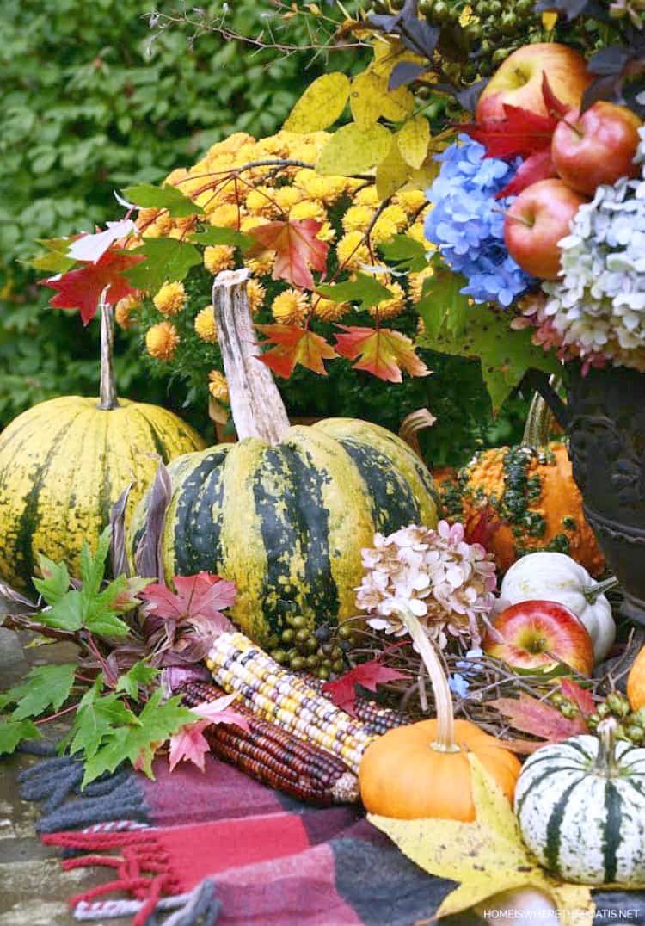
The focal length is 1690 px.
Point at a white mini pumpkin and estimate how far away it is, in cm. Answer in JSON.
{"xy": [563, 592], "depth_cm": 129.7}
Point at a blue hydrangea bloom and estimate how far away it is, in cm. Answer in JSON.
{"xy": [475, 222], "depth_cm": 106.6}
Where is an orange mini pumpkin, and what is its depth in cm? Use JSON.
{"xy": [433, 758], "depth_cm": 103.3}
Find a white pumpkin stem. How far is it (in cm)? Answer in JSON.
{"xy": [244, 362], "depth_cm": 137.4}
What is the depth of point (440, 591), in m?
1.226
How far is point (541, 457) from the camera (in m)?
1.466
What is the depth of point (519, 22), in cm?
109.1
